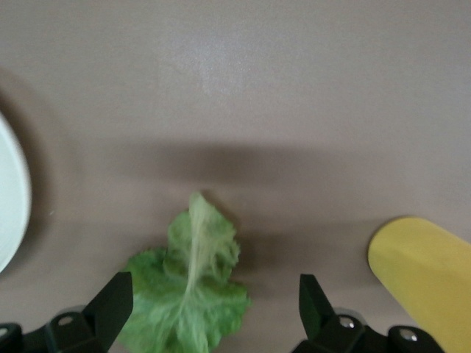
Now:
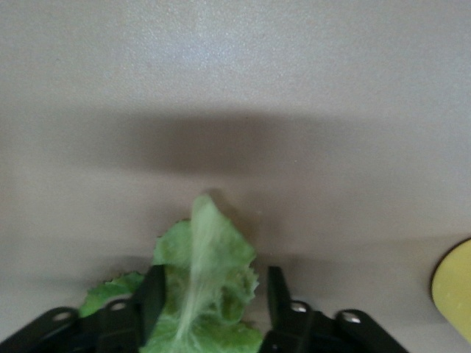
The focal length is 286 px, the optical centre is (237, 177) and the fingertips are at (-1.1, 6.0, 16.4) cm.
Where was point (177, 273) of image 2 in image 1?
[184, 246]
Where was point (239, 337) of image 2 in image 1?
[230, 291]
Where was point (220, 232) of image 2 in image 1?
[209, 215]
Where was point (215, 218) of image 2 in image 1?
[205, 206]
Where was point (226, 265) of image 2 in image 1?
[215, 237]
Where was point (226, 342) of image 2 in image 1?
[221, 292]
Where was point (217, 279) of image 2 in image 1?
[211, 248]
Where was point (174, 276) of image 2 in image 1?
[182, 248]
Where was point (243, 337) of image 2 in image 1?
[233, 290]
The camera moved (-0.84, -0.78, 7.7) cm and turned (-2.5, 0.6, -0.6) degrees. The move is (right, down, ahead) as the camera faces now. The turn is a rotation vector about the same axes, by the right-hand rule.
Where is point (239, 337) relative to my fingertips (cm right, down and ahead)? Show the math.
Same point in image 1: (230, 291)
Lens distortion: small
Corrected for the turn = (230, 291) rotated by (2.5, -0.6, 0.6) degrees = (226, 277)
Disparity in y = 277 - 337 = -60 px
Pixels from centre = 277 - 177 = 100 px
Depth = (focal length · move down - pixels from centre · move ahead) / disparity = (286 · (-0.78) - 100 · 7.7) / (-60) = (-223.08 - 770) / (-60) = -993.08 / (-60) = 16.6 cm
Right of the camera = (x - centre x) · depth / focal length = (239 - 237) · 16.6 / 286 = 0.1 cm
Down from the camera = (y - centre y) · depth / focal length = (337 - 177) · 16.6 / 286 = 9.3 cm
Offset = (right, down, depth) - fingertips = (0.1, 9.3, 16.6) - (-1.1, 6.0, 16.4) = (1.2, 3.3, 0.2) cm
Between the fingers? no
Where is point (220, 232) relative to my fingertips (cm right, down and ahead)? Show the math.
Same point in image 1: (209, 215)
Lens distortion: small
Corrected for the turn = (209, 215) rotated by (2.5, -0.6, 0.6) degrees = (206, 202)
Disparity in y = 202 - 232 = -30 px
Pixels from centre = 202 - 177 = 25 px
Depth = (focal length · move down - pixels from centre · move ahead) / disparity = (286 · (-0.78) - 25 · 7.7) / (-30) = (-223.08 - 192.5) / (-30) = -415.58 / (-30) = 13.9 cm
Right of the camera = (x - centre x) · depth / focal length = (220 - 237) · 13.9 / 286 = -0.8 cm
Down from the camera = (y - centre y) · depth / focal length = (232 - 177) · 13.9 / 286 = 2.7 cm
Offset = (right, down, depth) - fingertips = (-0.8, 2.7, 13.9) - (-1.1, 6.0, 16.4) = (0.3, -3.3, -2.5) cm
Between the fingers? no
